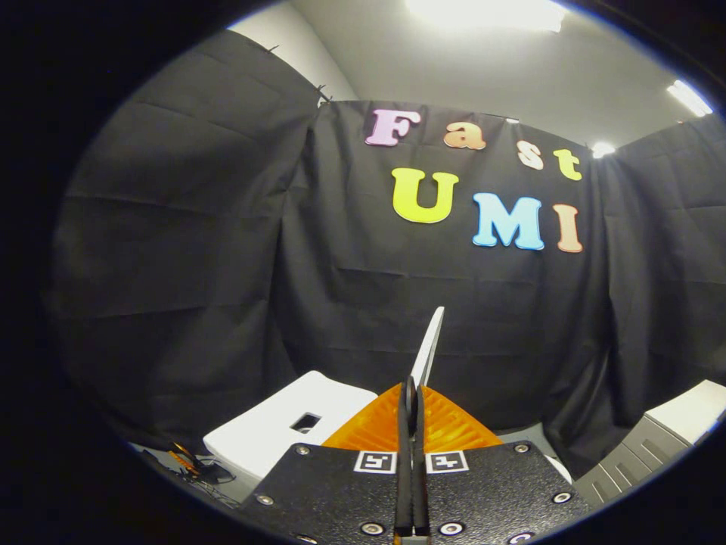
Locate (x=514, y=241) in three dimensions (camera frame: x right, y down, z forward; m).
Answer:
(0.703, -0.176, 1.004)

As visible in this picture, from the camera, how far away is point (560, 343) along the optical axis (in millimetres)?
909

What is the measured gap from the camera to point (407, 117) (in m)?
1.213

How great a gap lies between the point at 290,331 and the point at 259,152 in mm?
919

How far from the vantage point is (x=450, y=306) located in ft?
3.312

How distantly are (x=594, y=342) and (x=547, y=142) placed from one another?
4.741 ft

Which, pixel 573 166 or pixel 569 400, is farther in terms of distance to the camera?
pixel 573 166

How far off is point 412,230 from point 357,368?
75.0 cm

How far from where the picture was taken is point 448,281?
1027 millimetres

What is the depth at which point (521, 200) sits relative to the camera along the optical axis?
3.352 ft

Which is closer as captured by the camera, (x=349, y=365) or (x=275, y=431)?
(x=275, y=431)

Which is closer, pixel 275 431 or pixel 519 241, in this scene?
pixel 275 431

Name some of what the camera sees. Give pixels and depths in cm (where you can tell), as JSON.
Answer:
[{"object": "white toilet lid", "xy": [429, 344]}, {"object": "white toilet tank", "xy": [270, 428], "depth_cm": 28.5}]

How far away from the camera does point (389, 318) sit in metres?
1.043

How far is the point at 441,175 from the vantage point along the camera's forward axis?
3.673ft

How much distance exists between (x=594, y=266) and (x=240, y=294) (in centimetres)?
168.1

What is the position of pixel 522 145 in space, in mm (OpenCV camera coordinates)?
(888, -905, 1074)

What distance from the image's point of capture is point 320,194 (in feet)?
3.605
